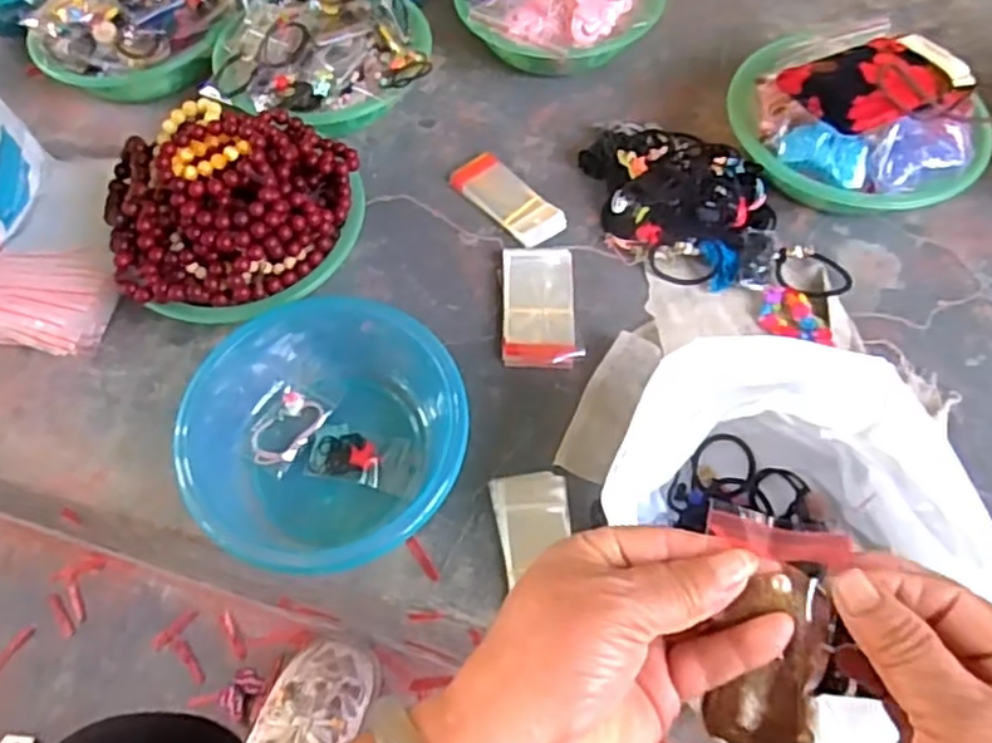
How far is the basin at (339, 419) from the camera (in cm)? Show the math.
Opposite edges: (172, 431), (470, 431)
Physical size ≈ 24.8 cm
Size in pixels = 470 − 172 = 298 px
Focal length ≈ 790 px
Depth = focal length × physical size ÷ size in pixels = 790 × 24.8 ÷ 298 = 65.7 cm
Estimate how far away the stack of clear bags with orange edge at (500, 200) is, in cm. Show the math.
Opposite edges: (463, 163), (553, 237)
Physical size ≈ 12.0 cm
Size in pixels = √((553 − 463)² + (237 − 163)²) = 117 px
Depth = focal length × physical size ÷ size in pixels = 790 × 12.0 ÷ 117 = 81.0 cm
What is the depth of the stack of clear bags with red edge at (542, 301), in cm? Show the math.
Opposite edges: (542, 248), (543, 368)
Physical size ≈ 11.2 cm
Size in pixels = √((543 − 542)² + (368 − 248)²) = 120 px
Depth = focal length × physical size ÷ size in pixels = 790 × 11.2 ÷ 120 = 73.7 cm
